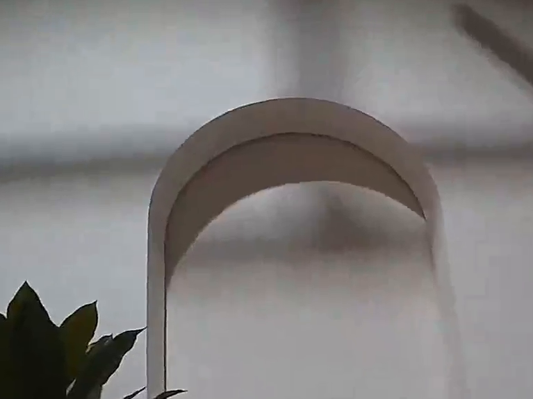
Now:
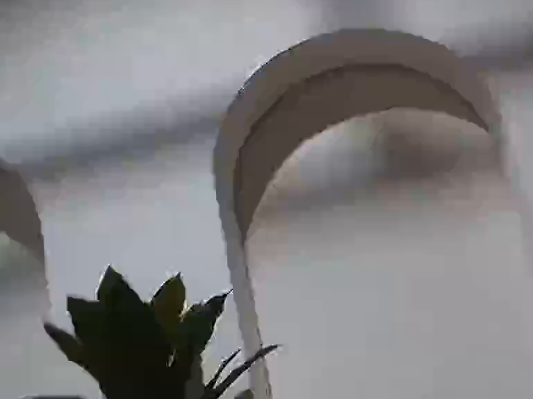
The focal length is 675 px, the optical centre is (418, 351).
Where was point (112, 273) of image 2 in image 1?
[26, 289]
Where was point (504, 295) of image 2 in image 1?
[416, 377]
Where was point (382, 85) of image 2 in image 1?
[331, 157]
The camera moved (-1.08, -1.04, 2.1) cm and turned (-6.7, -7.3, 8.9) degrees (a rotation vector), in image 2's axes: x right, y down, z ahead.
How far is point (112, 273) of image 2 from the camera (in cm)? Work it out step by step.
In image 1: (26, 289)
Lens distortion: too large to triangulate
Estimated depth ≈ 136.5 cm
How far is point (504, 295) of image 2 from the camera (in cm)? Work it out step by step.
In image 1: (416, 377)
Lens distortion: small
Without the rotation = (416, 377) rotated by (6.7, 7.3, -8.9) degrees = (500, 291)
Disparity in x = 500 − 504 = -4 px, too small to triangulate
Estimated depth ≈ 189.8 cm
